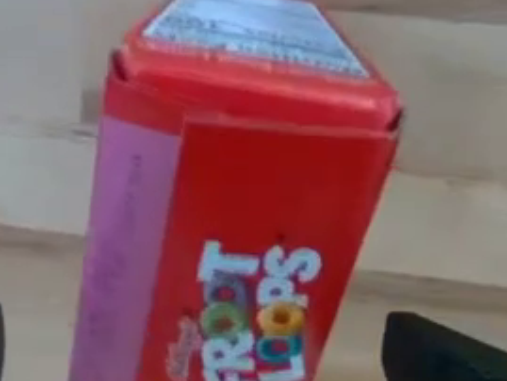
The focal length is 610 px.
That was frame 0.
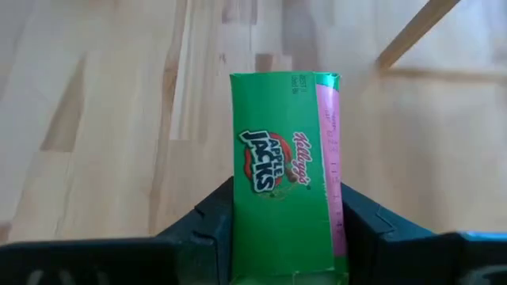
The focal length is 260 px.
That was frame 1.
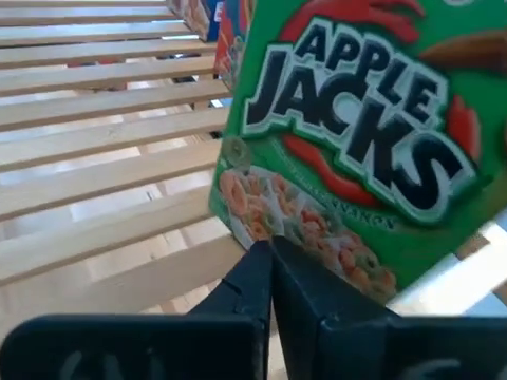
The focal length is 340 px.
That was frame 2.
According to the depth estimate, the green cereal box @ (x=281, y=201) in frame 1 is eight centimetres from the camera.
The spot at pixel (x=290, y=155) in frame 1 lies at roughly eight centimetres from the camera.
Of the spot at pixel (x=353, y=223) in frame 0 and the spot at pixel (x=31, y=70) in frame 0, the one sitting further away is the spot at pixel (x=31, y=70) in frame 0.
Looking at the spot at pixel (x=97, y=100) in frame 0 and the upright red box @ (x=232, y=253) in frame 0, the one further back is the spot at pixel (x=97, y=100) in frame 0.
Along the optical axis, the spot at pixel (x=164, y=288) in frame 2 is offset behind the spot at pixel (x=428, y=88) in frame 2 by four centimetres.
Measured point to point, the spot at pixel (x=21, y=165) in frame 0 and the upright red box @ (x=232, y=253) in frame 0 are fifteen centimetres apart.
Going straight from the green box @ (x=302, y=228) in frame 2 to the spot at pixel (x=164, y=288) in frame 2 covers five centimetres.
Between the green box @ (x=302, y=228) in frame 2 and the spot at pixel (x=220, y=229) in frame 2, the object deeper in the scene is the spot at pixel (x=220, y=229) in frame 2.
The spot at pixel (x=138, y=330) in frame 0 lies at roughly ten centimetres from the camera.
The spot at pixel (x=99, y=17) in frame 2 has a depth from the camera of twenty-four centimetres.
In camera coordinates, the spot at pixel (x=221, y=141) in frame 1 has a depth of twenty-eight centimetres.
